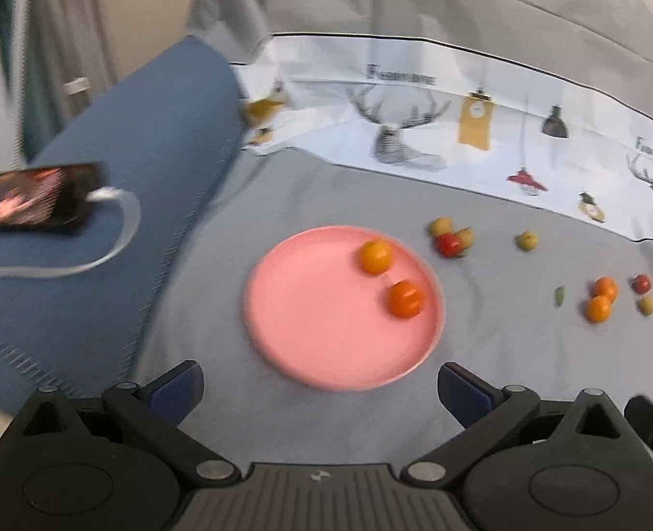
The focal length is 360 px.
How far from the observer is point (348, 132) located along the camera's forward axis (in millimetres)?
597

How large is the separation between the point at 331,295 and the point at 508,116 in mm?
501

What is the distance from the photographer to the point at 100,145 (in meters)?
0.31

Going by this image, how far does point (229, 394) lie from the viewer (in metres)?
0.31

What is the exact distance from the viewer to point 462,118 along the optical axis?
1.959 ft

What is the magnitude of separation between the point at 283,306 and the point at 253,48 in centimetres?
44.4

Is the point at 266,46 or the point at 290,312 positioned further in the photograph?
the point at 266,46

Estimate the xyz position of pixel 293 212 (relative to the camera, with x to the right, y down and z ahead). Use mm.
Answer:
(-44, -70, 469)

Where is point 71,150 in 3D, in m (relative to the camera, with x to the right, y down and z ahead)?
(-0.271, -0.126, 0.301)

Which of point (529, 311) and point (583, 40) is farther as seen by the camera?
point (583, 40)

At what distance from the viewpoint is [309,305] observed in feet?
1.24

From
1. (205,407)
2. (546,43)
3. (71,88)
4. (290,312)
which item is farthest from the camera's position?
(71,88)

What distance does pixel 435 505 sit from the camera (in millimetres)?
49

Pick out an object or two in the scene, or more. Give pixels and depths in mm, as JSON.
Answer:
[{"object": "pink plate", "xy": [313, 342], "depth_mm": 351}, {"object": "lone yellow fruit", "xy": [527, 241], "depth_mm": 445}, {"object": "red fruit", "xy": [449, 245], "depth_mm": 435}, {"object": "printed cloth backrest", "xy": [478, 114], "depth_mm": 588}, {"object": "phone", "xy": [37, 199], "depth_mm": 235}, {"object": "blue cushioned armrest", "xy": [169, 131], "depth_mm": 375}]

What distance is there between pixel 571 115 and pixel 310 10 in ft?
1.74

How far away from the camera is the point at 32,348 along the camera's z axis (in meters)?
0.19

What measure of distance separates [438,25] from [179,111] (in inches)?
17.94

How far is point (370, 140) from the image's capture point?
0.59 meters
